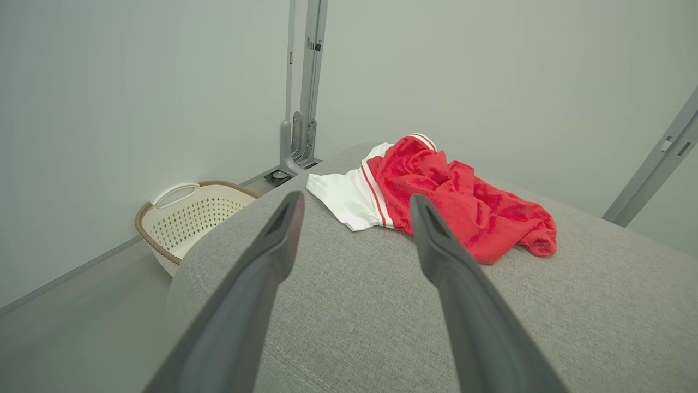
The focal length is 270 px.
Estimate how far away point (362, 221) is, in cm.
31.2
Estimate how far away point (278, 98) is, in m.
0.78
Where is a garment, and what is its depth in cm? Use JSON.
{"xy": [495, 221], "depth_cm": 31.4}
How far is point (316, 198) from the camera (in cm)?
34.6
